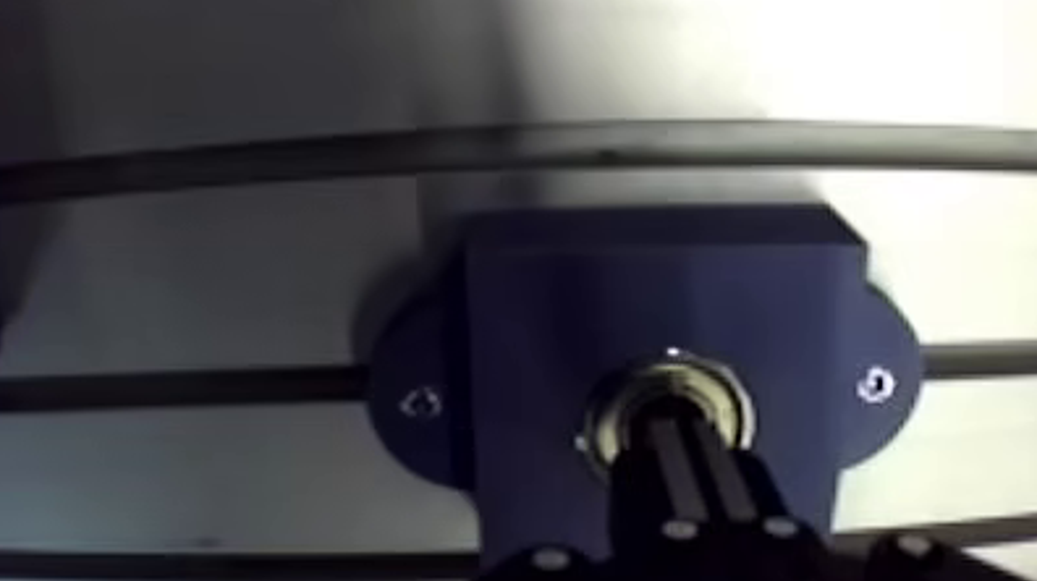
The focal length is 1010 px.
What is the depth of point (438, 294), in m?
0.200
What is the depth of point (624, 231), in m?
0.184
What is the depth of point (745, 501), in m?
0.148
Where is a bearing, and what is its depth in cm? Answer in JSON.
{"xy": [671, 370], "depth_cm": 18.2}
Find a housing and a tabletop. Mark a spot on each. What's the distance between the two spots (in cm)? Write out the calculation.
Housing: at (540, 323), depth ≈ 18.3 cm
Tabletop: at (710, 51), depth ≈ 18.4 cm
Offset across the image ≈ 6.2 cm
Depth offset = 18.4 − 18.3 = 0.1 cm
Total distance = √(offset across the image² + depth offset²) = √(6.2² + 0.1²) = 6.2 cm
